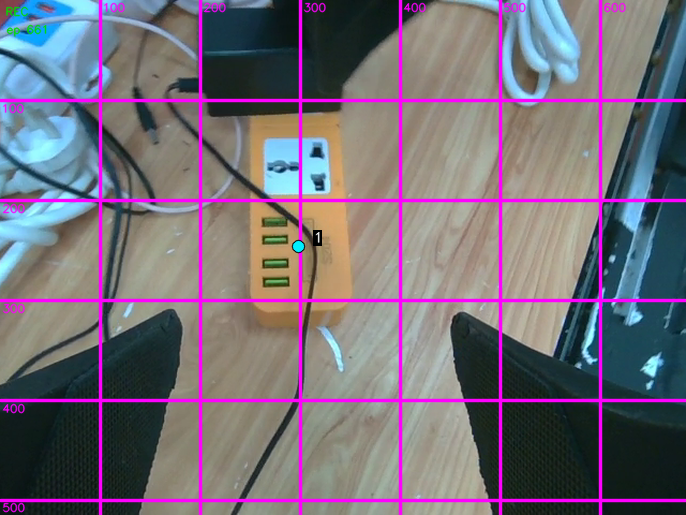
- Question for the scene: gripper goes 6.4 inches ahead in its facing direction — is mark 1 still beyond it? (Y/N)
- N.
